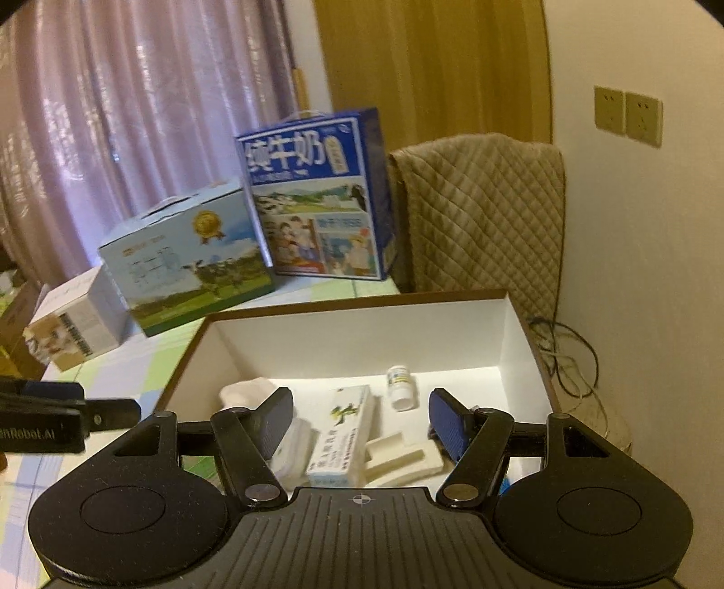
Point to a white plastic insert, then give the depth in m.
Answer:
(403, 462), 0.297 m

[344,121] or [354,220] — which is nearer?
[344,121]

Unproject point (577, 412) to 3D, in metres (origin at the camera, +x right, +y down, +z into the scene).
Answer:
(0.497, 0.224, 0.640)

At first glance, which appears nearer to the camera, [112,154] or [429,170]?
[429,170]

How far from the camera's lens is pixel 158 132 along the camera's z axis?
109.5 cm

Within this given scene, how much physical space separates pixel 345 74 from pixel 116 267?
1.708 feet

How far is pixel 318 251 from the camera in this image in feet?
1.90

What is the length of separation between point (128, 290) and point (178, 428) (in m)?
0.55

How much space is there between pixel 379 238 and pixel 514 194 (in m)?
0.34

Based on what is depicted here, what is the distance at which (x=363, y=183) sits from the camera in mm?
473

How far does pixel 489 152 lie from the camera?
591mm

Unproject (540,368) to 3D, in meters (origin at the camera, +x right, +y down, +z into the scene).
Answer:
(0.146, 0.044, 0.247)

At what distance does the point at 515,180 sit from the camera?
0.62 m

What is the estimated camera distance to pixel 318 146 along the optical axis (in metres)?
0.45

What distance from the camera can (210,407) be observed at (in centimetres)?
35.1

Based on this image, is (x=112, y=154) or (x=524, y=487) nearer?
(x=524, y=487)

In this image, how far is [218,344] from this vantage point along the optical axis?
0.39 metres

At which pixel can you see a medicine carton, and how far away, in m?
(344, 435), 0.303 m

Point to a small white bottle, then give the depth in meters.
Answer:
(400,387), 0.365 meters

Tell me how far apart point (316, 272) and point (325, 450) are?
382mm
